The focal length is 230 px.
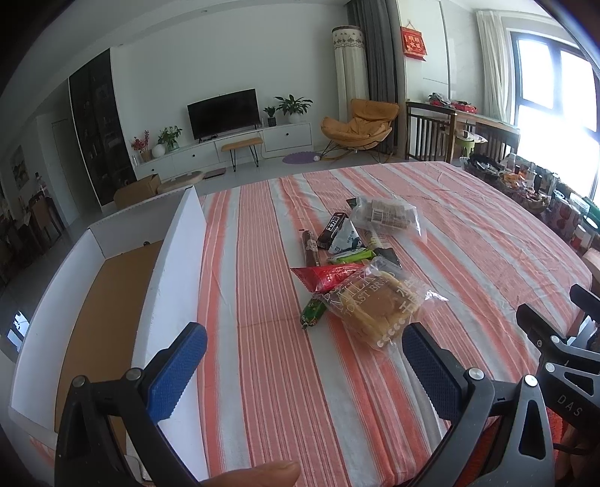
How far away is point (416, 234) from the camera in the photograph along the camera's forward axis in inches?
15.34

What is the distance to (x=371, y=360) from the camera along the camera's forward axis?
0.738 feet

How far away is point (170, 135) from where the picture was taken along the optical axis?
88.34 inches

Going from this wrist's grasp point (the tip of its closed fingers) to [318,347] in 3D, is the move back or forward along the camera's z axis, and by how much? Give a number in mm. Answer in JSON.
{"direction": "forward", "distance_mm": 116}

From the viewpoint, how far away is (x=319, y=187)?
0.58 m

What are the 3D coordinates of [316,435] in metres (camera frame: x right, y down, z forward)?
(0.012, 0.166, 0.169)

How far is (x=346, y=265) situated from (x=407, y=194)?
0.36 meters

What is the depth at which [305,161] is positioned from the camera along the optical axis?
7.874 feet

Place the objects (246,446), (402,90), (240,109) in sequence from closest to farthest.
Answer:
(246,446)
(402,90)
(240,109)

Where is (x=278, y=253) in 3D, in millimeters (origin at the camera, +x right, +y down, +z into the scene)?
(-42, -7, 386)

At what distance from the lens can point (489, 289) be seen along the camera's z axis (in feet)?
0.88

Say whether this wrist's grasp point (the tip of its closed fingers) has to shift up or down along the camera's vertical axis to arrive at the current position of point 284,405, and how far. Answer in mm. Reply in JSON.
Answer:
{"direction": "down", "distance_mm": 113}

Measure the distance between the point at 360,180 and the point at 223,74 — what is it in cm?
269.4

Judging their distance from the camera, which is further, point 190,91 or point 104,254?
point 190,91

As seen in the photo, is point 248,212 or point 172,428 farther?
point 248,212

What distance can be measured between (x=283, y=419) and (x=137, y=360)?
0.473 ft

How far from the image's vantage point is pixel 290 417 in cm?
18.5

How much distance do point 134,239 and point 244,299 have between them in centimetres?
35.2

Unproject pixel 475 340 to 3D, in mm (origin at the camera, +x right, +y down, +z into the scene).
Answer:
(214, 103, 214)

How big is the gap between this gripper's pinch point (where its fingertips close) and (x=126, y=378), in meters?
0.10

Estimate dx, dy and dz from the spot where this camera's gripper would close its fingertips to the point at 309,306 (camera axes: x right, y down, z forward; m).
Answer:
(0.008, 0.023, 0.136)

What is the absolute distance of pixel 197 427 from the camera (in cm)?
16.7

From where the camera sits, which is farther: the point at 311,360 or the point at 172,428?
the point at 311,360

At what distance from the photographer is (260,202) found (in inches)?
21.63

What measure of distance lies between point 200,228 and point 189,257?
0.13m

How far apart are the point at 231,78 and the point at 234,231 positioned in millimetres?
2766

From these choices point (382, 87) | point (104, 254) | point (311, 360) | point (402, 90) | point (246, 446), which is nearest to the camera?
point (246, 446)
